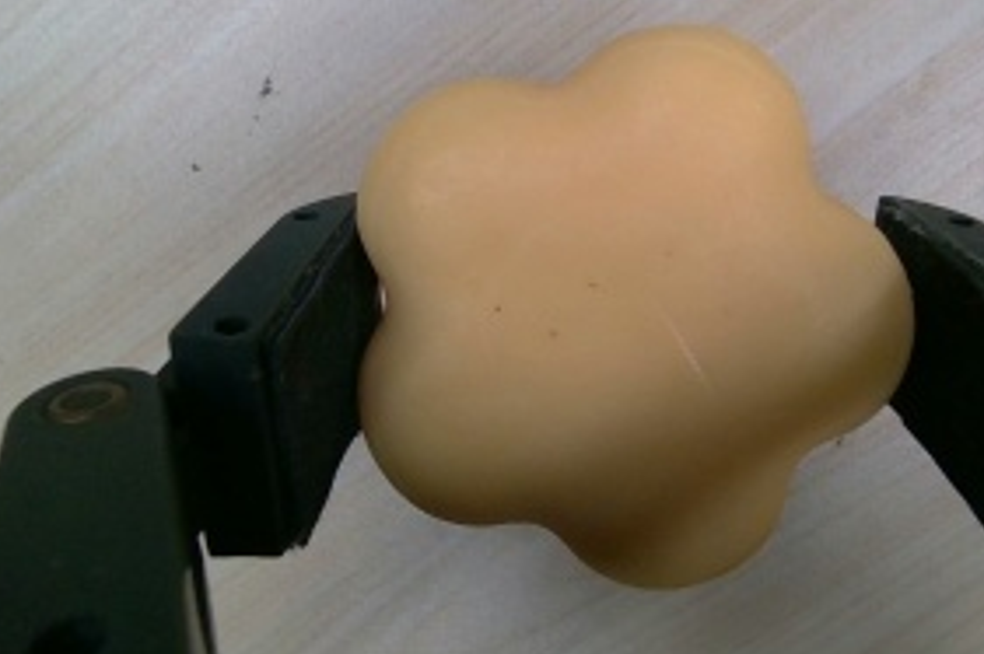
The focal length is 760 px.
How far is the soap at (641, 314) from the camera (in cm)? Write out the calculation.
Real size ≈ 6.1 cm
Edges: (363, 393), (886, 245)
Size in the image = √((886 - 363)² + (393 - 245)²) = 544 px
Depth = focal length · real size / size in the image = 760 · 6.1 / 544 = 8.5 cm
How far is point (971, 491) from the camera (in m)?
0.08
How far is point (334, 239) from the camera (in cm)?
8.8
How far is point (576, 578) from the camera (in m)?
0.15
